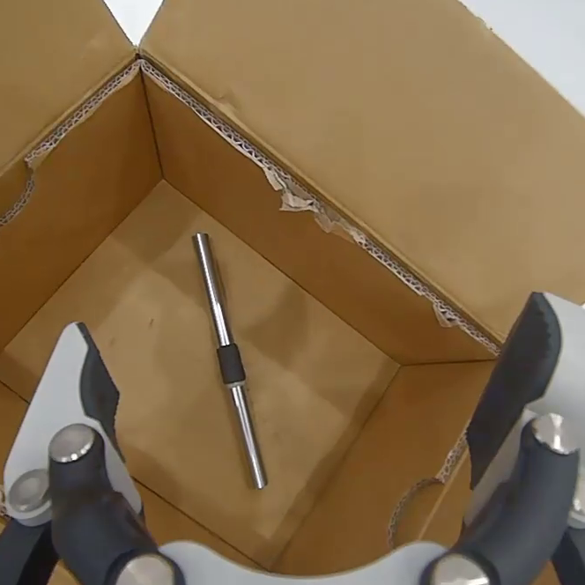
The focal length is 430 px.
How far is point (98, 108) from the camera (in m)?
0.234
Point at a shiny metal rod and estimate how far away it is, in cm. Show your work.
Position in the image: (231, 364)
Opposite edges: (198, 234), (261, 488)
Size in the image = √((261 - 198)² + (488 - 234)²) = 262 px
True size ≈ 21.8 cm
Depth = focal length · true size / size in the image = 430 · 21.8 / 262 = 35.8 cm
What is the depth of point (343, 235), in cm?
26.8
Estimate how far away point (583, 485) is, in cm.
7.8
